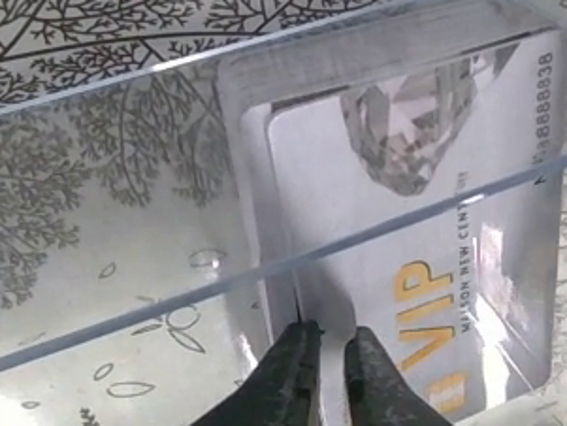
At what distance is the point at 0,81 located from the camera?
0.442 ft

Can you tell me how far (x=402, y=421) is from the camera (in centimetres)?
9.5

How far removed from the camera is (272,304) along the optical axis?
0.141 m

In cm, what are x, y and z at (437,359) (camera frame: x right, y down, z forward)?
(3.2, 3.0, 16.3)

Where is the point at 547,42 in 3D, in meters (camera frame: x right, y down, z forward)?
(0.043, -0.028, 0.131)

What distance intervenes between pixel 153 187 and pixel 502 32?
0.068 metres

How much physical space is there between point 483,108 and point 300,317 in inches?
1.91

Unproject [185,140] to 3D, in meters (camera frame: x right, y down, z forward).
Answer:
(-0.017, -0.013, 0.150)

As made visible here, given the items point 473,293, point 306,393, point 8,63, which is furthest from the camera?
point 473,293

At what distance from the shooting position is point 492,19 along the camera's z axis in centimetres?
13.9

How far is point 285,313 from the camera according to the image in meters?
0.143

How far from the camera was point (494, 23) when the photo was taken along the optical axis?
0.137 m

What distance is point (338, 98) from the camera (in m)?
0.124

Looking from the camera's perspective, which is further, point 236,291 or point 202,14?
point 236,291

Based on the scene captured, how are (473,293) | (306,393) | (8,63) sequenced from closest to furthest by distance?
(306,393)
(8,63)
(473,293)

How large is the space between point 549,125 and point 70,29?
0.082 meters

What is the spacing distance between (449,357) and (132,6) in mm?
91

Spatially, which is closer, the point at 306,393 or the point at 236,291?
the point at 306,393

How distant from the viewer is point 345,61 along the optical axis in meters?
0.133

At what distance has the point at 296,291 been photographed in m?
0.142

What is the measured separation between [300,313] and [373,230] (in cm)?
2.0

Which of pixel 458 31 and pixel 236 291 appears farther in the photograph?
pixel 236 291

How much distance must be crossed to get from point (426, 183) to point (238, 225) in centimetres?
4.3
